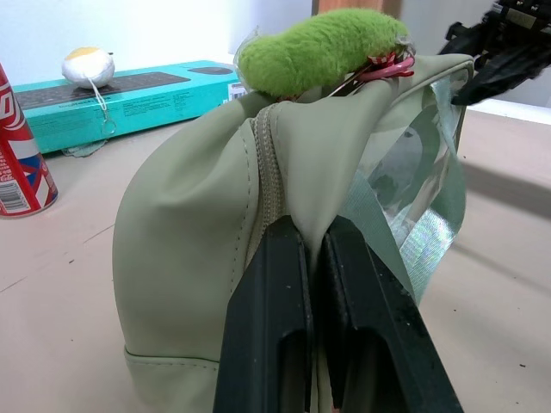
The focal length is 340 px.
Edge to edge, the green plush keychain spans 2.4 centimetres.
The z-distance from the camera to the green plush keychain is 11.9 centimetres.
